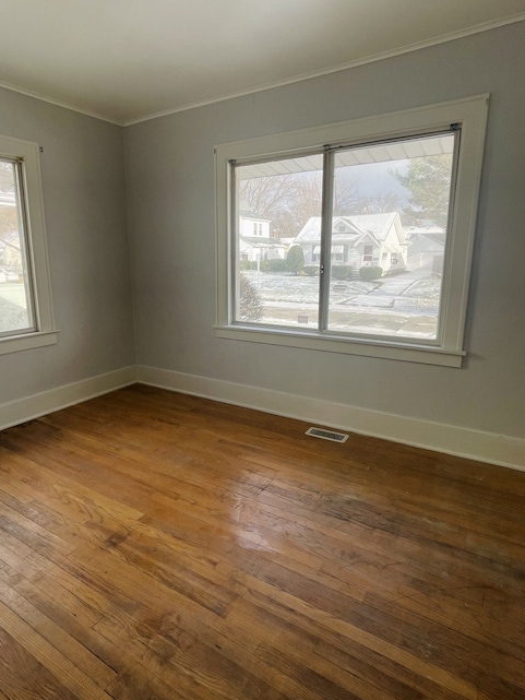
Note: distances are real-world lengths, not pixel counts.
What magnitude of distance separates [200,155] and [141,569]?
323 centimetres

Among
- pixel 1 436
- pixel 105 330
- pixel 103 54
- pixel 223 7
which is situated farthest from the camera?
pixel 105 330

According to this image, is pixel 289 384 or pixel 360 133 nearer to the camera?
pixel 360 133

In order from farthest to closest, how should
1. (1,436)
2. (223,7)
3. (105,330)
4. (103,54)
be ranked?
(105,330), (1,436), (103,54), (223,7)

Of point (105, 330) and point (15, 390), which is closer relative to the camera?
point (15, 390)

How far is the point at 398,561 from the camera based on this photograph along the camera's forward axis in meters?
1.88

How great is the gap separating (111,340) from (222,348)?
125 cm

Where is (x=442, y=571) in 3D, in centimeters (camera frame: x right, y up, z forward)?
(80, -99, 184)

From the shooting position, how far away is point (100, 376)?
3952 mm

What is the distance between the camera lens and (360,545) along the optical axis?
1979 millimetres

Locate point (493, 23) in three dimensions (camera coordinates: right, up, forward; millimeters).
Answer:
(1331, 1894, 2321)

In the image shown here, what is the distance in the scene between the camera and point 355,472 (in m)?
2.63

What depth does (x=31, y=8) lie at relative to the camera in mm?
1985

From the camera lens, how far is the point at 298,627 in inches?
60.2

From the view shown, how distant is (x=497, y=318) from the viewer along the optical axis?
262 cm

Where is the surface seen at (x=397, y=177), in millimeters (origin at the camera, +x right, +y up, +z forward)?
(939, 1214, 2793)

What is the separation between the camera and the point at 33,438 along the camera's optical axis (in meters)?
2.96

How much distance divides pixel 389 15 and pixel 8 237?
3056mm

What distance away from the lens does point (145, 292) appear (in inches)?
161

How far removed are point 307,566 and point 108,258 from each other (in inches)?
130

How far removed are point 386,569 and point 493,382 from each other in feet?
4.95

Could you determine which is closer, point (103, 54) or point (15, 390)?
point (103, 54)

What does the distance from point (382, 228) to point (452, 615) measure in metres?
2.31
